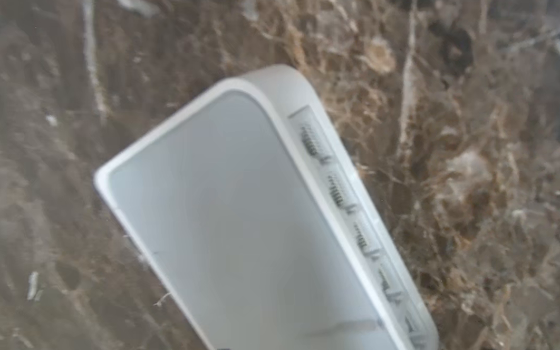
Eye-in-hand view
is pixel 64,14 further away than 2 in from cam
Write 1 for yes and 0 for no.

1

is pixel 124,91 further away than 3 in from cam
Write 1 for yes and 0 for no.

1

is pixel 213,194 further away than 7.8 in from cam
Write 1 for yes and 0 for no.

0

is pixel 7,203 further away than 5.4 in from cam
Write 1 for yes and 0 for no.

1

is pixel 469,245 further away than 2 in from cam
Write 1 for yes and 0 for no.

1

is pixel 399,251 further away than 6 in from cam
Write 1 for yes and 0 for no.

0

